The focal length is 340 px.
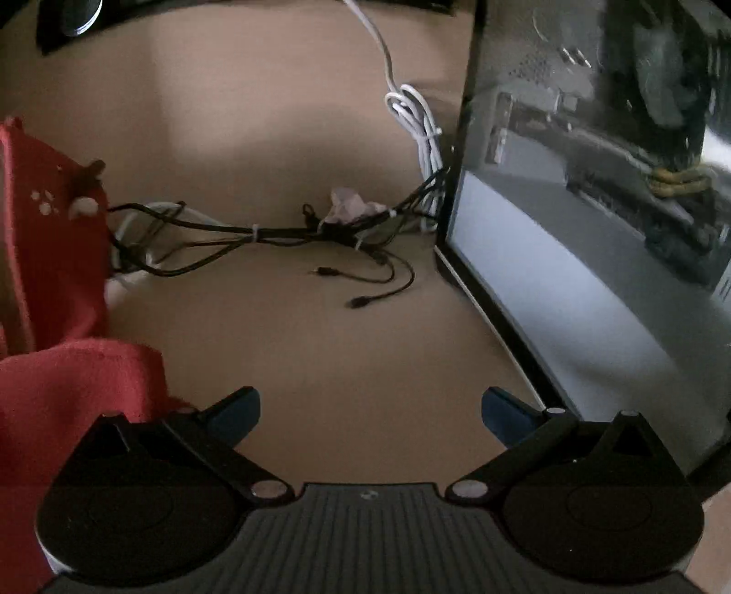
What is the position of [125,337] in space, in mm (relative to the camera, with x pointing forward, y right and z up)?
(269, -234, -25)

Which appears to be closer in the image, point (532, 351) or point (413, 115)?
point (532, 351)

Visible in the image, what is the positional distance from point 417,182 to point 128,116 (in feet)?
1.184

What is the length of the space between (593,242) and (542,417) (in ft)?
0.596

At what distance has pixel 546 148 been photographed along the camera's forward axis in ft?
0.749

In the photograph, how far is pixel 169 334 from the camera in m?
0.281

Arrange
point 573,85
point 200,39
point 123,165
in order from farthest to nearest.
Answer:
point 123,165 → point 200,39 → point 573,85

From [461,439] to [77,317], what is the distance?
0.304m

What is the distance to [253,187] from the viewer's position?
1.189 feet

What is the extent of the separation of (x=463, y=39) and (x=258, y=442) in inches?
17.86

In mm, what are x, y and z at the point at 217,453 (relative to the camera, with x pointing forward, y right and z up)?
(67, -34, -32)

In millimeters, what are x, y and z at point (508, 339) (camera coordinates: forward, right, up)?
(284, 125, -25)

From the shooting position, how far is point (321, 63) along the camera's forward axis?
289 millimetres

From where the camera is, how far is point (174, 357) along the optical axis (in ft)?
0.865

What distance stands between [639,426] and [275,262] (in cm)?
36.1

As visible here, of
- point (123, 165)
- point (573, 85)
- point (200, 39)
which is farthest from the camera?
point (123, 165)

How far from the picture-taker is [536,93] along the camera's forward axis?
214mm

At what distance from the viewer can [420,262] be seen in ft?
1.318

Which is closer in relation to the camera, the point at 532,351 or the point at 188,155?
the point at 532,351

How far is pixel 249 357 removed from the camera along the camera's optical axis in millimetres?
276

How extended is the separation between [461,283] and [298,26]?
328 mm

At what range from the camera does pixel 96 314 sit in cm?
19.4

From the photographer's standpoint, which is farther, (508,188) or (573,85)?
(508,188)
